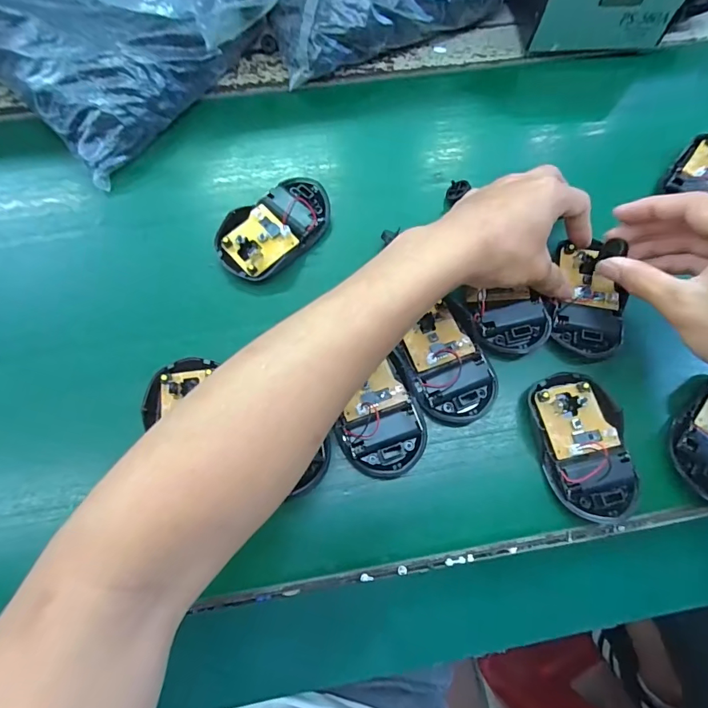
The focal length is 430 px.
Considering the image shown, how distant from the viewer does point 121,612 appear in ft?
0.515

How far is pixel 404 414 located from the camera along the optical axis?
0.290 metres

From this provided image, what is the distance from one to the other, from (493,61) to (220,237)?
31.2cm

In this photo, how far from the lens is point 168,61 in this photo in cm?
35.1

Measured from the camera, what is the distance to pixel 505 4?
426mm

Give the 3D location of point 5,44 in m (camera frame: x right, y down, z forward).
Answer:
(-0.268, -0.238, 0.331)

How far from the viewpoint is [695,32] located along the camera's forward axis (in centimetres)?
42.1

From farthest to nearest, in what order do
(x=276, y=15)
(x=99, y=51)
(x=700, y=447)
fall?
(x=276, y=15) → (x=99, y=51) → (x=700, y=447)

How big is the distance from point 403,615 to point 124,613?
0.176 meters

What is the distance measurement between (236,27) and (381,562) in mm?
439

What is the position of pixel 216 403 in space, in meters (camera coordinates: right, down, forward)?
(-0.060, 0.022, 0.188)

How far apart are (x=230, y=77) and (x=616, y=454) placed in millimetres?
442

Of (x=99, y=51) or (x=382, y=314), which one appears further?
(x=99, y=51)

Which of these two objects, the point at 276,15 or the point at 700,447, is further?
the point at 276,15

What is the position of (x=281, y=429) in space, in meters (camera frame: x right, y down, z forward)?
(-0.033, 0.034, 0.195)

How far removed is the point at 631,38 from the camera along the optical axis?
39.6 cm

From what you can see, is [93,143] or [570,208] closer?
[570,208]

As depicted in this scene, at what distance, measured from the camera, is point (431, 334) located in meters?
0.311

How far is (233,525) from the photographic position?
19.2 cm

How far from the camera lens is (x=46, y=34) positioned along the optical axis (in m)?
0.323

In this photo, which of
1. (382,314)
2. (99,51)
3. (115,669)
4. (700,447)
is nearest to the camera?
(115,669)

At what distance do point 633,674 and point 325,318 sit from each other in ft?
2.705

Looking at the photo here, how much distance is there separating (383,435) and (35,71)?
383 mm
